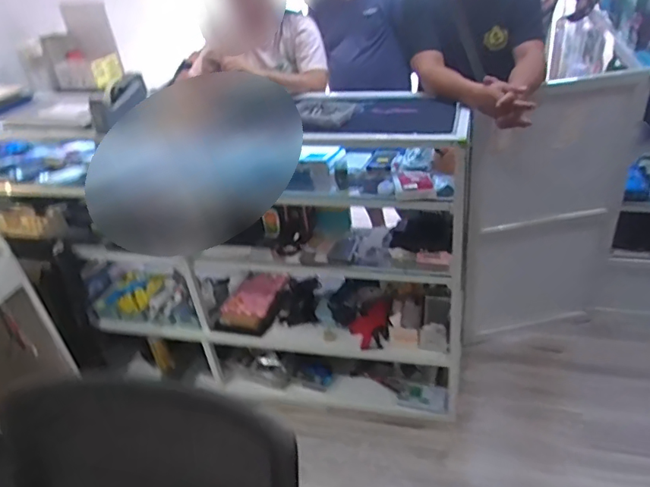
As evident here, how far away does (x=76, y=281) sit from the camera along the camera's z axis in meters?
1.803

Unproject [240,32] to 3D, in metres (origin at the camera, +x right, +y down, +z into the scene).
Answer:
(-0.276, -0.696, 1.657)

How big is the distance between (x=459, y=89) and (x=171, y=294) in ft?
4.150

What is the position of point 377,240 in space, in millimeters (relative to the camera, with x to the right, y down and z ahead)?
(186, -9, 1734)

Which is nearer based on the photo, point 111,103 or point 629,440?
point 111,103

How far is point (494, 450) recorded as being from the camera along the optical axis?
1619mm

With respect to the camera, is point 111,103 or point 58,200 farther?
point 58,200

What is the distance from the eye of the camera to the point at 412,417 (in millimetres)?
1713

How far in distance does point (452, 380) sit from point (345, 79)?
4.225 ft

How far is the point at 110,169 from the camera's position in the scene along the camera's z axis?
1.774 meters

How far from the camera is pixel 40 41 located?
186.5 centimetres

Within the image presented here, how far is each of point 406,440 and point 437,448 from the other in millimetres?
105

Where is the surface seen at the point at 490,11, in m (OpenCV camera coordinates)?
(0.464, -0.648, 1.339)

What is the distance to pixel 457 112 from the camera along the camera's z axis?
4.223 feet

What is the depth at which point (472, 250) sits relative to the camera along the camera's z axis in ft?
6.060

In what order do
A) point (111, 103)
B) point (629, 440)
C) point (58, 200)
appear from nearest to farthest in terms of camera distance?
point (111, 103)
point (629, 440)
point (58, 200)

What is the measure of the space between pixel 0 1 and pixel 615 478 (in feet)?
8.528

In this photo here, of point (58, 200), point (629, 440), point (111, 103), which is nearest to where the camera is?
point (111, 103)

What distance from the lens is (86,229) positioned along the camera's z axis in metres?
1.955

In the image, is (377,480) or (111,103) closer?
(111,103)

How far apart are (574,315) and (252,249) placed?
1.348 metres

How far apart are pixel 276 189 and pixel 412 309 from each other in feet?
2.077

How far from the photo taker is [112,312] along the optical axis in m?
1.897
